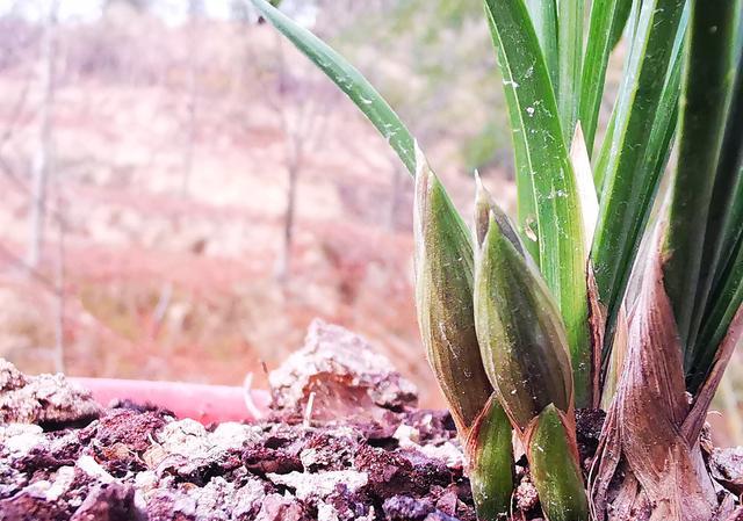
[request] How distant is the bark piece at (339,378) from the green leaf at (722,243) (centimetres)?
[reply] 7.9 centimetres.
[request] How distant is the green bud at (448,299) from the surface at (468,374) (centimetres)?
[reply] 1.1 centimetres.
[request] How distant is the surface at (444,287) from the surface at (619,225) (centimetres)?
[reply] 2.6 centimetres.
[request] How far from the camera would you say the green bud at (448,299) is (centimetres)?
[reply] 13.2 centimetres.
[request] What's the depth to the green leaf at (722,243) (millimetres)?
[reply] 128 millimetres.
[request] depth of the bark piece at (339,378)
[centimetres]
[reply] 18.4 centimetres.
